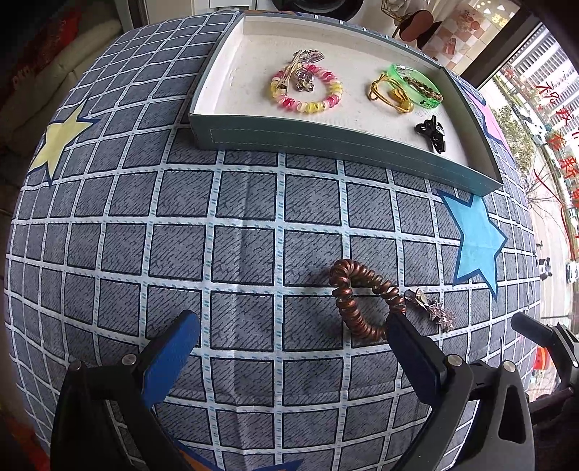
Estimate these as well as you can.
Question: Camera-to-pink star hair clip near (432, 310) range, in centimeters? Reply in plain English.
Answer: The depth is 13.4 cm.

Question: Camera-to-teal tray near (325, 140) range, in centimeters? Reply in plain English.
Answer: The depth is 13.0 cm.

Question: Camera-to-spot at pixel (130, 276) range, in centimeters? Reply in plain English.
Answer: The depth is 11.5 cm.

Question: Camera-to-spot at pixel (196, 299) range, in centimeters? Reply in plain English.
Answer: The depth is 12.0 cm.

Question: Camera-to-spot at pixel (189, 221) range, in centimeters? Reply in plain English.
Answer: The depth is 12.8 cm.

